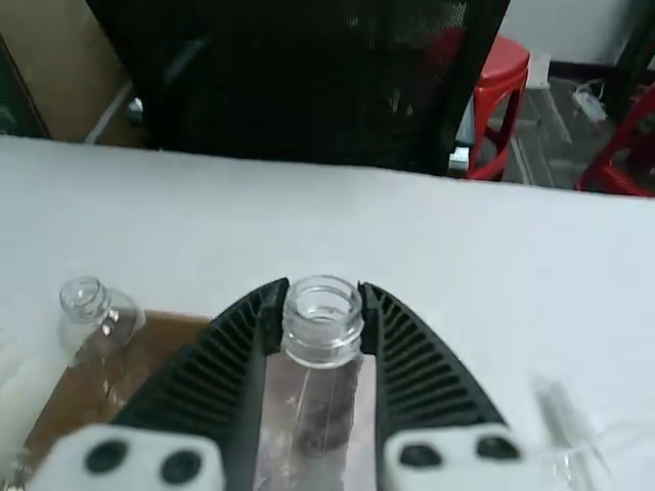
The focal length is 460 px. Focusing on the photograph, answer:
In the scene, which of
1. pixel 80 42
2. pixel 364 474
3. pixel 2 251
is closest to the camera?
pixel 364 474

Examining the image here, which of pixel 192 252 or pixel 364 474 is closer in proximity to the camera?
pixel 364 474

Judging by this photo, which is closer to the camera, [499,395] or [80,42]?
[499,395]

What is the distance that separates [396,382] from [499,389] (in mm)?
246

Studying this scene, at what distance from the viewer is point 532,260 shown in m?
0.397

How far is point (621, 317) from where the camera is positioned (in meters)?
0.360

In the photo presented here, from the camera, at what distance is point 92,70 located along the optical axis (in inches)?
57.23

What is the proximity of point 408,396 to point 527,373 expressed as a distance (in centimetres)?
26.5

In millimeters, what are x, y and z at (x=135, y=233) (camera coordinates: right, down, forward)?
(-173, -10, 395)

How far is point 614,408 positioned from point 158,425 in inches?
12.68

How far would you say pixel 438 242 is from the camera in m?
0.405

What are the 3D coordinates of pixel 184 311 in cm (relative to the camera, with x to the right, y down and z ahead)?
(-11.5, 4.9, 34.4)

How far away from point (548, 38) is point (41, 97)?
6.226ft

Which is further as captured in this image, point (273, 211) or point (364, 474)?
point (273, 211)

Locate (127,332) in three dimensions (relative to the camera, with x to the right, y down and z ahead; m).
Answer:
(-0.113, 0.047, 0.248)

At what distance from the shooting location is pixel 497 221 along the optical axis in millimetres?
428

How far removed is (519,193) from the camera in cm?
45.6

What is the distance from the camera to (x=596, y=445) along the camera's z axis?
29.0 centimetres

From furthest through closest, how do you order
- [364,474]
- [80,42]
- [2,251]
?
[80,42]
[2,251]
[364,474]

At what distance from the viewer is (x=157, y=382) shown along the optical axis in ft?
0.307

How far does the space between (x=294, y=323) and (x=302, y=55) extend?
486mm

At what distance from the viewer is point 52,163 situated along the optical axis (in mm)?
450

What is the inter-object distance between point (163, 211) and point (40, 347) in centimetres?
14.7
